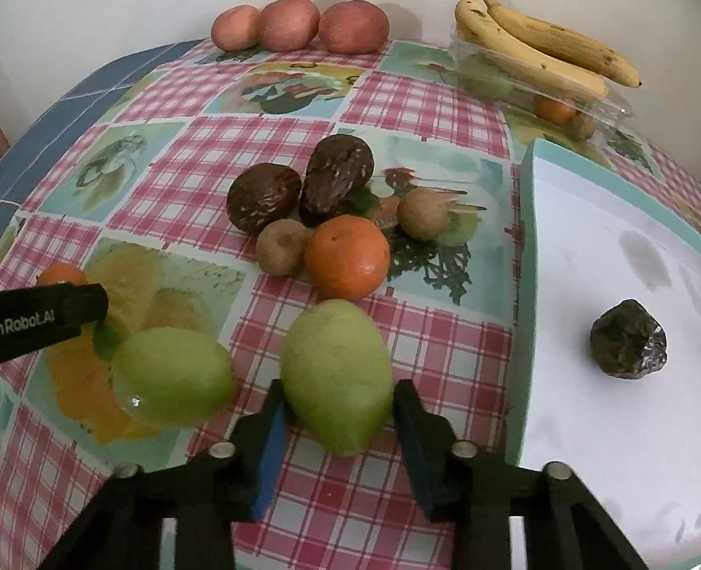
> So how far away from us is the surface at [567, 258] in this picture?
15.2 cm
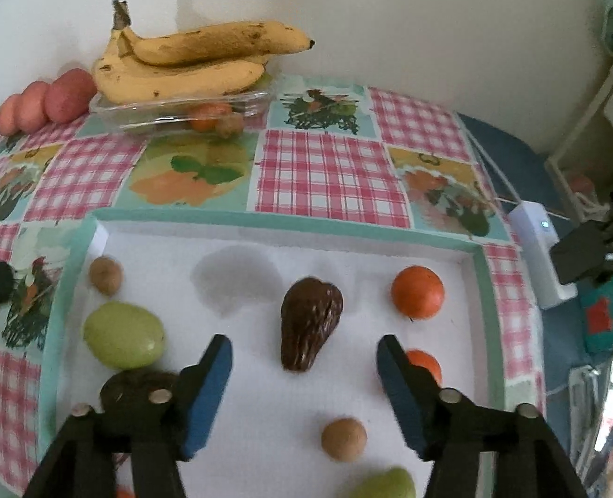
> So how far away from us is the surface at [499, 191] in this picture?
28.0 cm
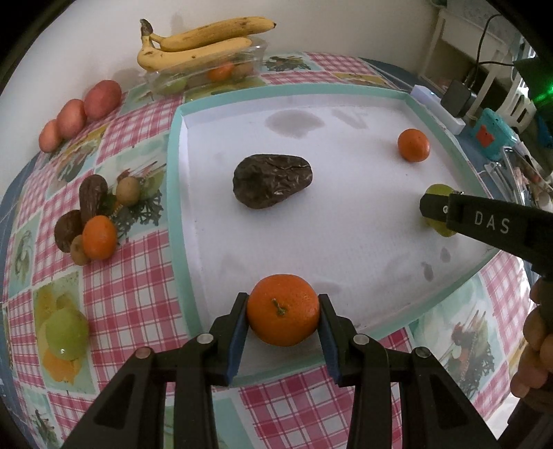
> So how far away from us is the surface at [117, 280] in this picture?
12.8 cm
